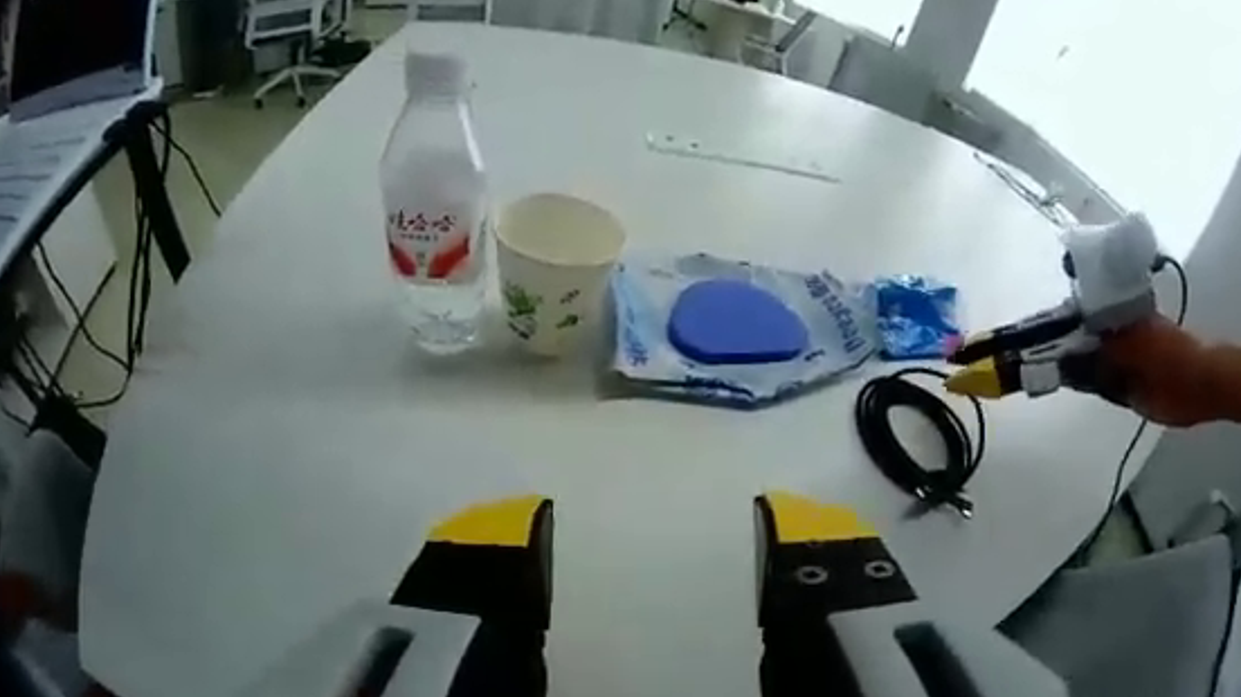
1. Compared with 40 millimetres, is the paper cup narrower? (Y/N)
N.
2. what move in the camera's directions, left/right, up/down and forward/back, gets the paper cup at pixel (558, 241) to where the blue disc at pixel (722, 320) is? Report lengths in mm.
104 millimetres to the right; 49 millimetres down; 68 millimetres forward.
